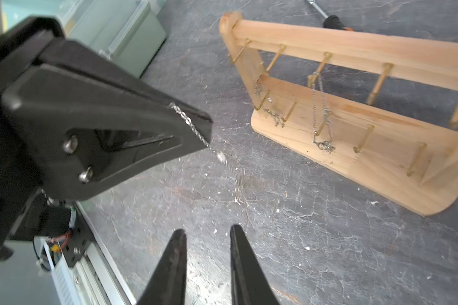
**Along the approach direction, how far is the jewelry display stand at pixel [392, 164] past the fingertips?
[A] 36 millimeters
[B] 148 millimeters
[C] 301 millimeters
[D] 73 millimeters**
[B] 148 millimeters

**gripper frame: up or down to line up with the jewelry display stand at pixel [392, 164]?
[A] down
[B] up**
[A] down

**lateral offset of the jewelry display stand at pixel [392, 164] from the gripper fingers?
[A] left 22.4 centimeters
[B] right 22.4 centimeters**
[B] right 22.4 centimeters

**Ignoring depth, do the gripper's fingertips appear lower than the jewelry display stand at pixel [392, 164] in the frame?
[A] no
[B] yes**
[B] yes

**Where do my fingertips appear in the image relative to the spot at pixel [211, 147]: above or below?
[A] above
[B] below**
[B] below

